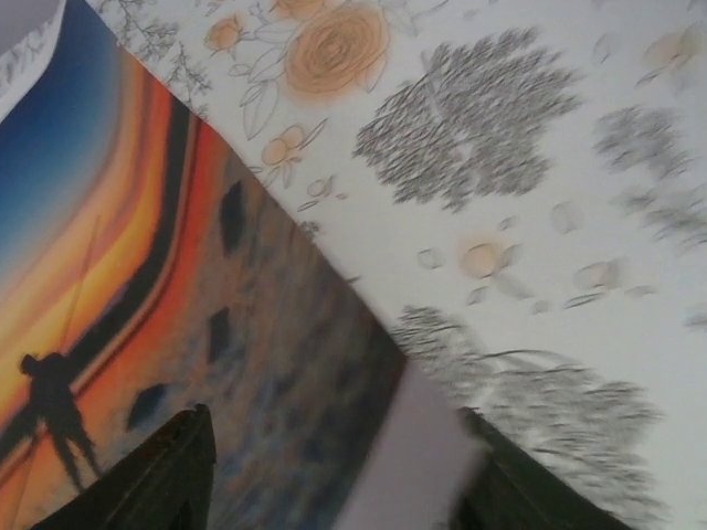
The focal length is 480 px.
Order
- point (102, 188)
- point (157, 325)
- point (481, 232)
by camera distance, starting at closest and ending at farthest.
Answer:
point (481, 232)
point (157, 325)
point (102, 188)

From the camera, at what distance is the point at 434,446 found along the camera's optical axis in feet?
0.379

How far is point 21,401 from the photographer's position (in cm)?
17.0

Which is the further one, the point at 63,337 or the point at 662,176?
the point at 63,337

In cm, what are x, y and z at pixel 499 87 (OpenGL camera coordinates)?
(4.3, 5.2, -14.4)

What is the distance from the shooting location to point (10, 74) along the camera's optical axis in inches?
10.10

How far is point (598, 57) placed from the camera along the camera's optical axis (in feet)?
0.446

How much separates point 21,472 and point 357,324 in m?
0.133

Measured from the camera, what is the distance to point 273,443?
0.424 feet

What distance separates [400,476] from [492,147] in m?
0.091

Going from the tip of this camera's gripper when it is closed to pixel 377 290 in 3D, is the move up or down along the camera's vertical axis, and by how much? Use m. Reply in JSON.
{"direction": "up", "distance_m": 0.027}

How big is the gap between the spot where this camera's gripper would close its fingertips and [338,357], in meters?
0.037

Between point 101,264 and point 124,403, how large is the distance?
0.057 metres

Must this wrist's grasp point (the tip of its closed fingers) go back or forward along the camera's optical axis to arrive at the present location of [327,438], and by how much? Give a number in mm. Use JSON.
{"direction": "forward", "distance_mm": 30}

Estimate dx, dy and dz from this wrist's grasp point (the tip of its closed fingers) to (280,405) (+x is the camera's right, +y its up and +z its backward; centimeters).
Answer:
(-1.5, -0.5, -3.7)

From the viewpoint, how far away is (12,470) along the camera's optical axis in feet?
0.526

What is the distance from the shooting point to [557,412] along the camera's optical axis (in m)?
0.111

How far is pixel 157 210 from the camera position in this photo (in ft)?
0.583

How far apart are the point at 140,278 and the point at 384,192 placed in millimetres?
94

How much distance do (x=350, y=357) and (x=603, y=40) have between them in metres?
0.112

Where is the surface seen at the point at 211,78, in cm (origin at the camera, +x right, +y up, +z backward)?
(-5.8, 7.6, -19.2)

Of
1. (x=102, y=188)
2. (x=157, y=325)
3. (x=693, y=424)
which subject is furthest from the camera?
(x=102, y=188)

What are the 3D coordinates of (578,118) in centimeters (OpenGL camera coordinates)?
(6.0, 3.9, -13.2)

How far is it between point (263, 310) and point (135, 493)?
0.282 ft

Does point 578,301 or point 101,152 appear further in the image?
point 101,152

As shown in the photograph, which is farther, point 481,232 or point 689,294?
point 481,232

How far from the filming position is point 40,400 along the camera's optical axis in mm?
167
